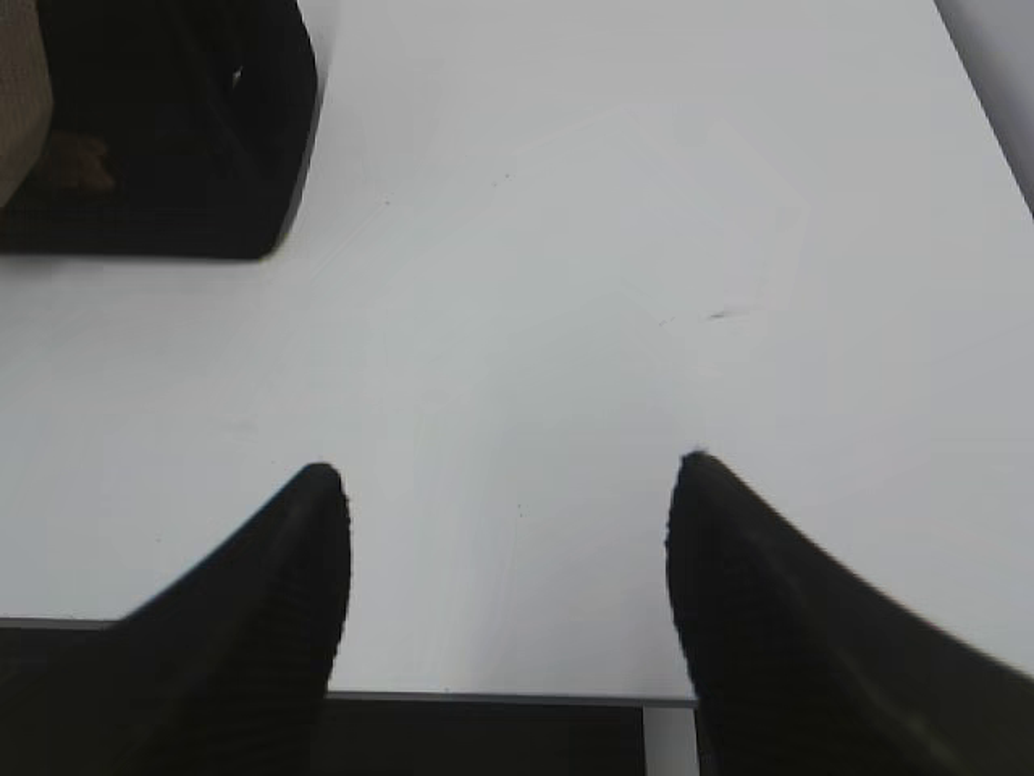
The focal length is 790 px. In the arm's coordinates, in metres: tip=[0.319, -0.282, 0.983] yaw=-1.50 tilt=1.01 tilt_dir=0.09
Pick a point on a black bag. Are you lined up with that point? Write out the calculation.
Black bag: at (196, 89)
Spot straight below the gripper: (520, 743)
Gap right in the picture ≈ -0.136 m
Gap up in the picture ≈ 0.246 m
Picture right, in the arm's axes = (cos(yaw), sin(yaw)) = (cos(-1.50), sin(-1.50)) = (0.071, -0.997)
Picture up, in the arm's axes = (-sin(yaw), cos(yaw)) = (0.997, 0.071)
Move = gap right × picture right + gap up × picture up = -0.136 × (0.071, -0.997) + 0.246 × (0.997, 0.071) = (0.236, 0.153) m
Goal = tip + move = (0.319, -0.282) + (0.236, 0.153) = (0.555, -0.129) m
Distance to move = √(0.236² + 0.153²) = 0.281 m
Lined up (within 0.02 m)? 0.281 ≥ 0.02, so no
